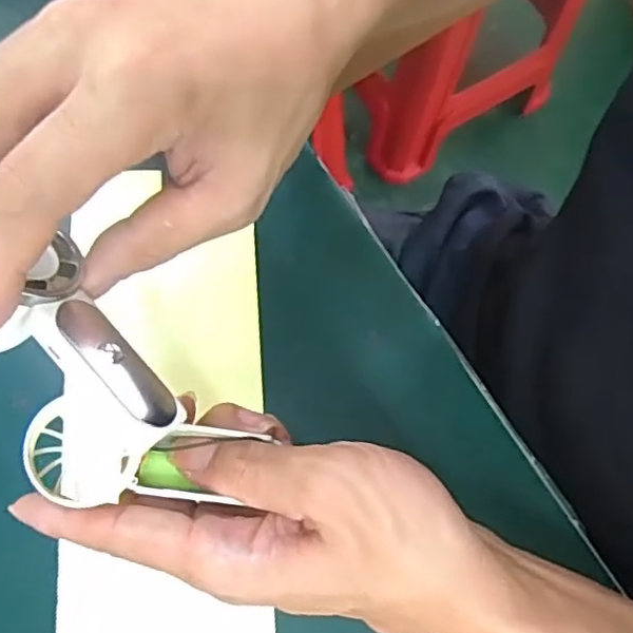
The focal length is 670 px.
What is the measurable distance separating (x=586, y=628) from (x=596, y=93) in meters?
1.282

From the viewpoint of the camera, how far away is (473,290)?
495mm

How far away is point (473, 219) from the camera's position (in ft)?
1.789

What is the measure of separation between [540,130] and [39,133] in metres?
1.337

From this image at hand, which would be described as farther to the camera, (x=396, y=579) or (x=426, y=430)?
(x=426, y=430)

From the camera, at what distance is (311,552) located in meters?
0.224

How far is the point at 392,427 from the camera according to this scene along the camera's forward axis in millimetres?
370

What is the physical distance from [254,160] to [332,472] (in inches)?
4.14

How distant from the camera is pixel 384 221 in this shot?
57.8 cm

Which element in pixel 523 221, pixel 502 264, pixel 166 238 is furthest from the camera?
pixel 523 221

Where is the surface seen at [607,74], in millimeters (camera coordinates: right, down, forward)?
(548, -458, 1291)

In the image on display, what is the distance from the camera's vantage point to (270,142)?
0.212 metres

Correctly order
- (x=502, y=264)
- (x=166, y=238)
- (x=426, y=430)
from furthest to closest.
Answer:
(x=502, y=264), (x=426, y=430), (x=166, y=238)

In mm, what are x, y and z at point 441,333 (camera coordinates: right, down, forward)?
(71, 10, 386)

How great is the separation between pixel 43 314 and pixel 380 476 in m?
0.121

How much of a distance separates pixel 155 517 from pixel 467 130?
47.31 inches

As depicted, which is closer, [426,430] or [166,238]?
[166,238]

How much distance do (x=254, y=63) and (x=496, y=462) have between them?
0.252 m

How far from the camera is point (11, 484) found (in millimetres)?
362

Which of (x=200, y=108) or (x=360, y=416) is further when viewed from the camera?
(x=360, y=416)

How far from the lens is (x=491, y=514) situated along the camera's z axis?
35.2 centimetres

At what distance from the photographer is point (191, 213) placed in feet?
0.714

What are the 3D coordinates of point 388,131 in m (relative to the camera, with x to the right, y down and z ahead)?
(0.131, -0.339, 1.233)
